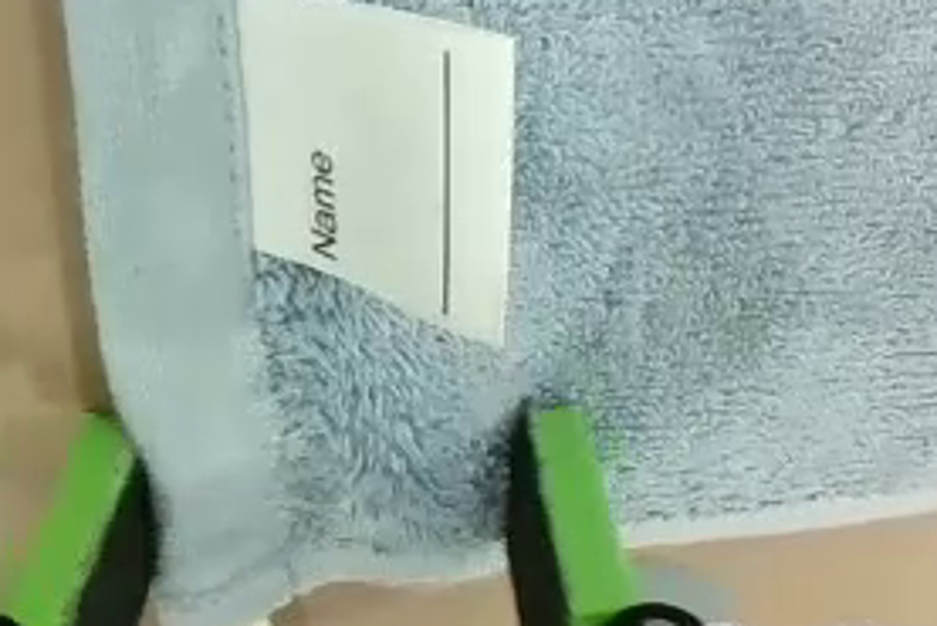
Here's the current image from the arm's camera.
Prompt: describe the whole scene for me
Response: a fluffy blue-grey towel-like cloth lies on a tan surface, with a smooth band along its left edge. a white tag with the word "name" and a blank line sticks out from that band, turned sideways. two green and black gripper fingers reach in from the bottom, spread apart around the cloth's lower left corner.

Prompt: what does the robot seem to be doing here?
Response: it looks like it's about to grab or handle the corner of a fluffy blue-grey cloth.

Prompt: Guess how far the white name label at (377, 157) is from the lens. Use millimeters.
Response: 131 mm

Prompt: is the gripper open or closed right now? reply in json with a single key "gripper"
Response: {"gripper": "open"}

